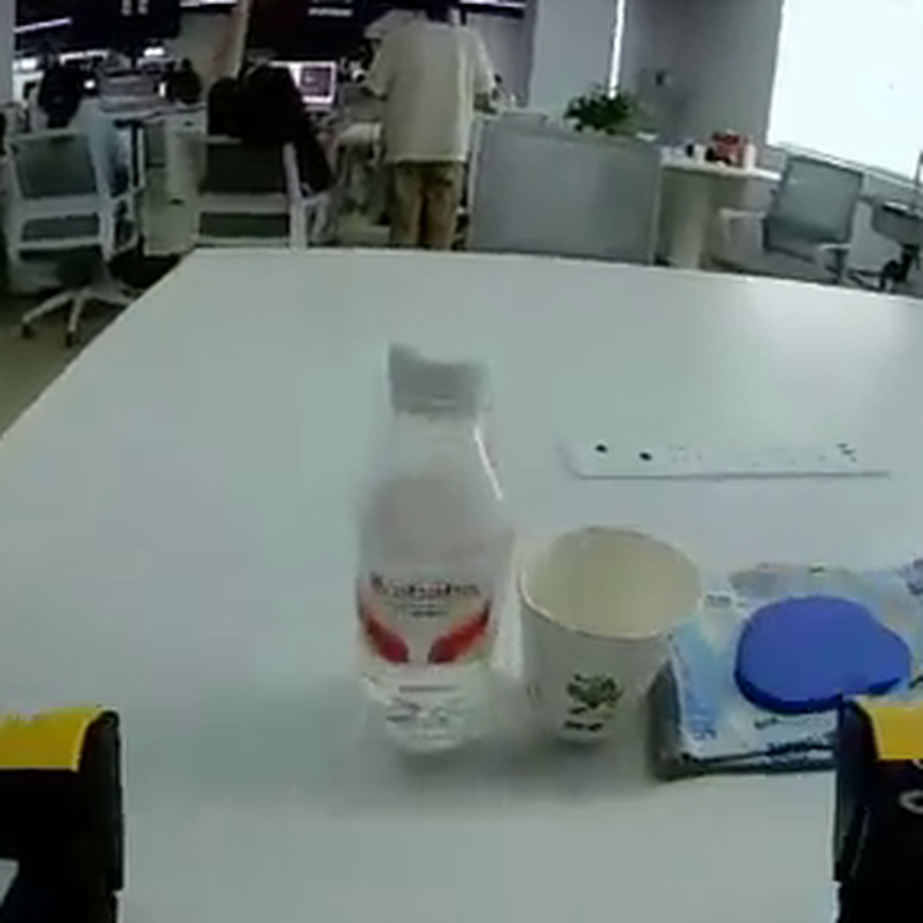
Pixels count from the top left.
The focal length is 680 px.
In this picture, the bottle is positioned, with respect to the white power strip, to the left.
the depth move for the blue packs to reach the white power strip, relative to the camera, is farther
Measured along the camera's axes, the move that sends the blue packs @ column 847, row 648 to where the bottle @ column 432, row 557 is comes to 8.4 inches left, 3.1 inches up and 3.9 inches back.
